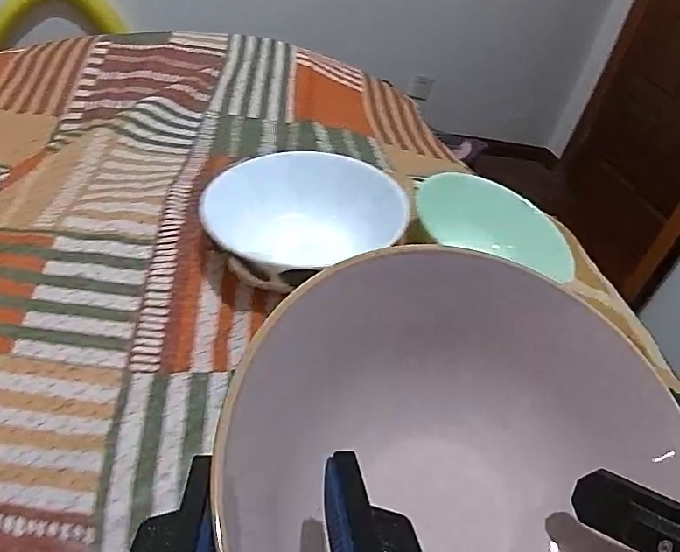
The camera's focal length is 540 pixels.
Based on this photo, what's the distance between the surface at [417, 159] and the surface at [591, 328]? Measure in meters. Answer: approximately 0.517 meters
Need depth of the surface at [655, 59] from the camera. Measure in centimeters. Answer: approximately 176.9 centimeters
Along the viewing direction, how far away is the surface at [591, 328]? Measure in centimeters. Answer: approximately 16.7 centimeters
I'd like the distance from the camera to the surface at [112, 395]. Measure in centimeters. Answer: approximately 28.4 centimeters
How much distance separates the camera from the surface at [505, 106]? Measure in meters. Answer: approximately 2.115 meters
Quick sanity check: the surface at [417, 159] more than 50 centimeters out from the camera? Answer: yep
